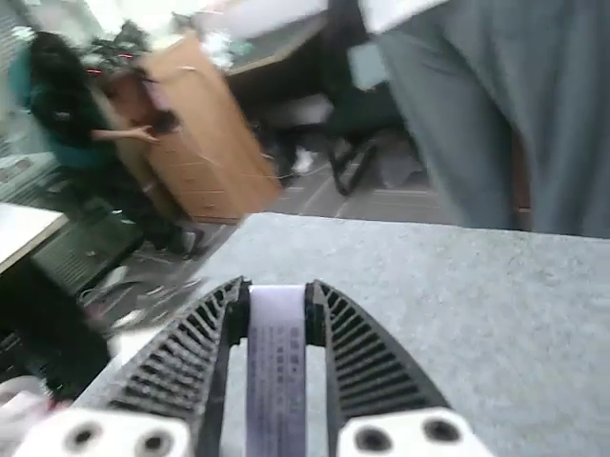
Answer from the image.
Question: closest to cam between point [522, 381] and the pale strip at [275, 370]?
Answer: Going with the pale strip at [275, 370].

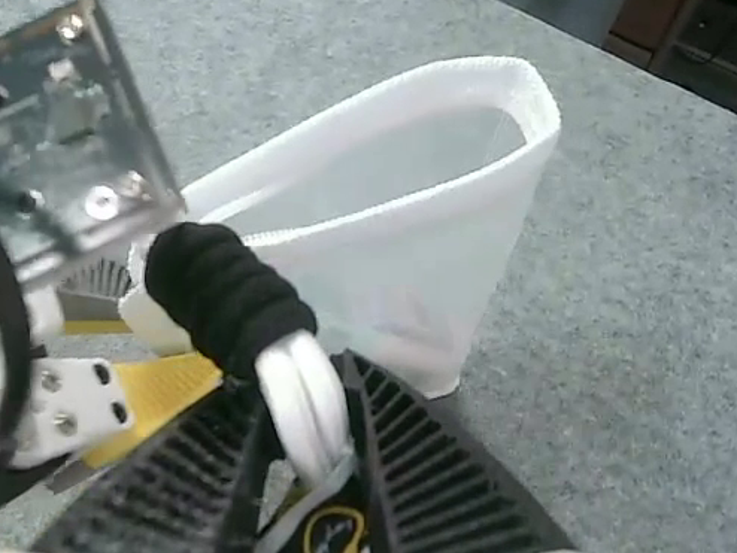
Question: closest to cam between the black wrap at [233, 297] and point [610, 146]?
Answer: Going with the black wrap at [233, 297].

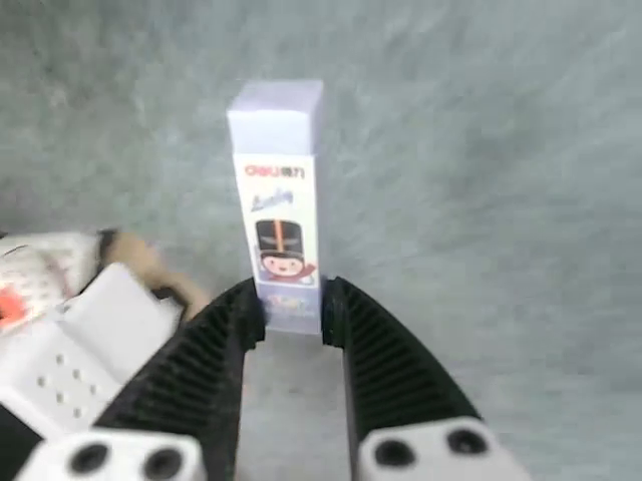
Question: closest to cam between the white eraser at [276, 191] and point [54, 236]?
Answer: Going with the white eraser at [276, 191].

